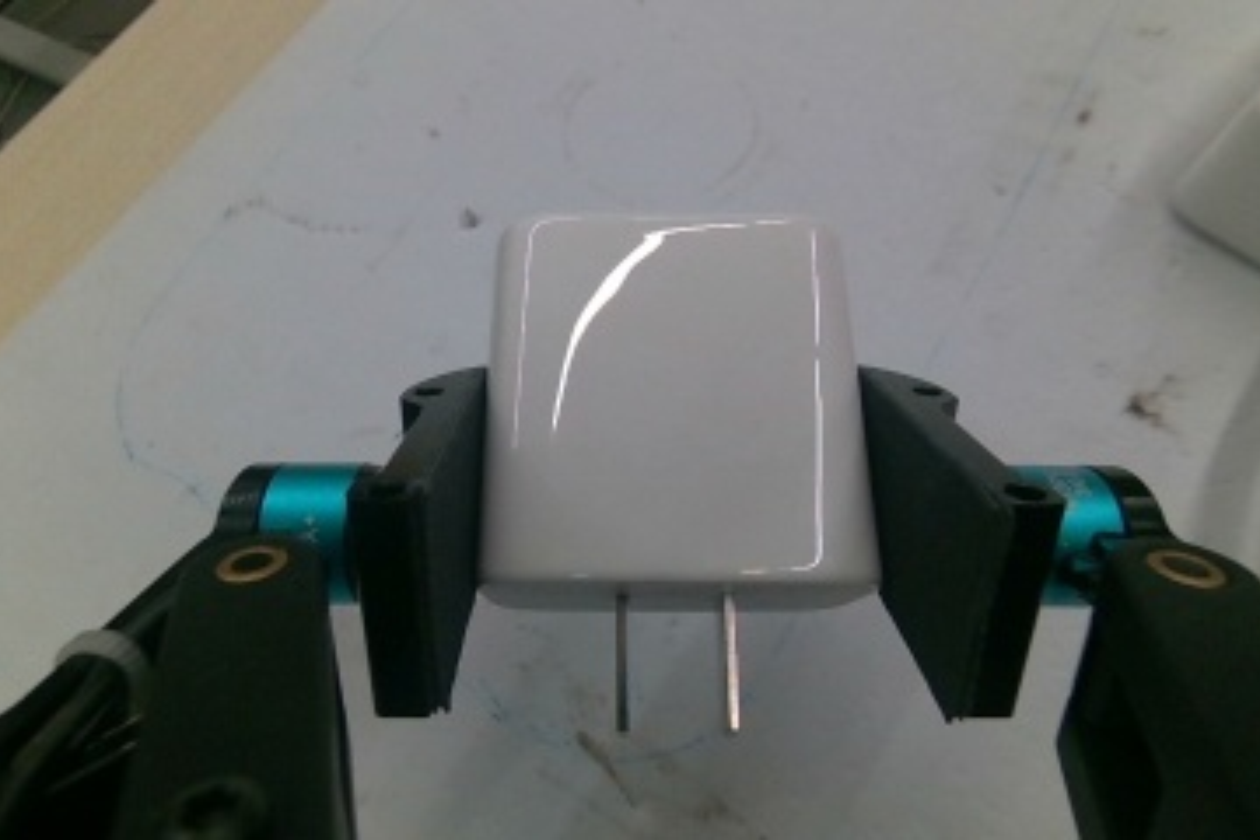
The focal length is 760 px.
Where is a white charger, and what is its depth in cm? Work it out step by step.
Position in the image: (677, 467)
Edge pixels: (484, 474), (866, 474)
Size in the image = 866 - 484 = 382 px
Real size ≈ 4.7 cm
Distance from the camera = focal length * real size / size in the image = 760 * 4.7 / 382 = 9.4 cm
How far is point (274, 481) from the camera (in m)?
0.084
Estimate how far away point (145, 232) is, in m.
0.207
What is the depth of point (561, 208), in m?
0.191
